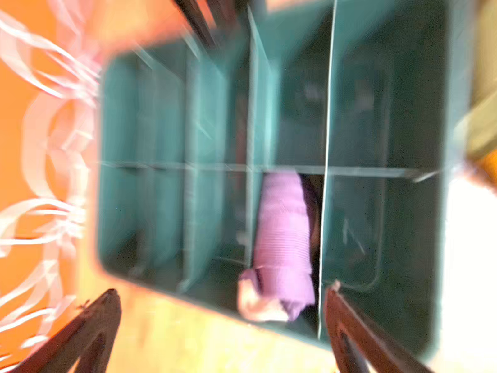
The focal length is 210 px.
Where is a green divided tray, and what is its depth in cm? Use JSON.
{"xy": [332, 91], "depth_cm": 21.7}
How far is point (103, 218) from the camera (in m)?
0.244
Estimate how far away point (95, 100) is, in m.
0.374
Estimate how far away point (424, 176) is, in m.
0.134
